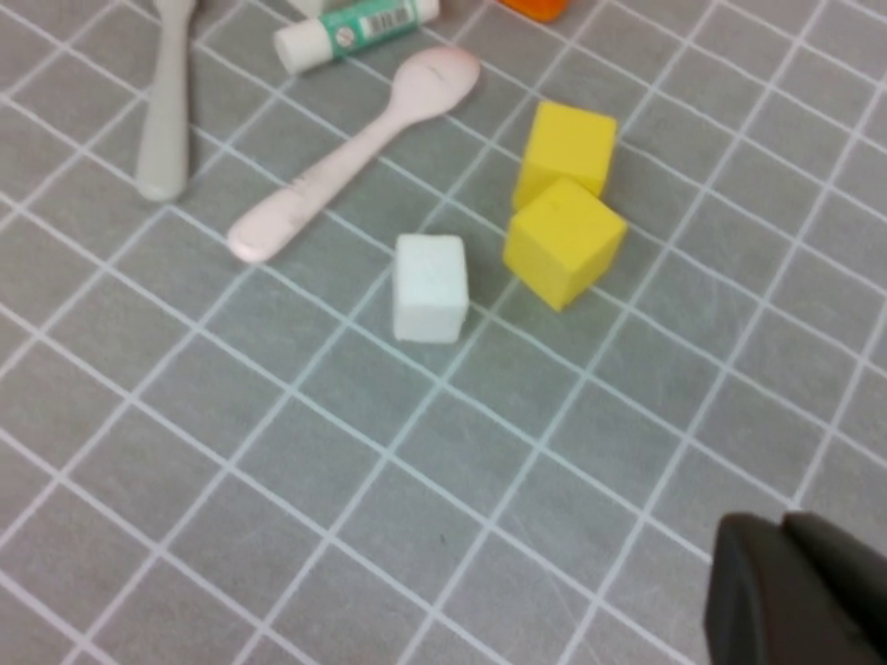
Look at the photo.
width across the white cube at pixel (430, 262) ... 1.2 inches
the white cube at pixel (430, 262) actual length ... 1.8 inches
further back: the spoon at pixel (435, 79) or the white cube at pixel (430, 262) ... The spoon
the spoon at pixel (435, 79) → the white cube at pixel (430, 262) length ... 4.7 inches
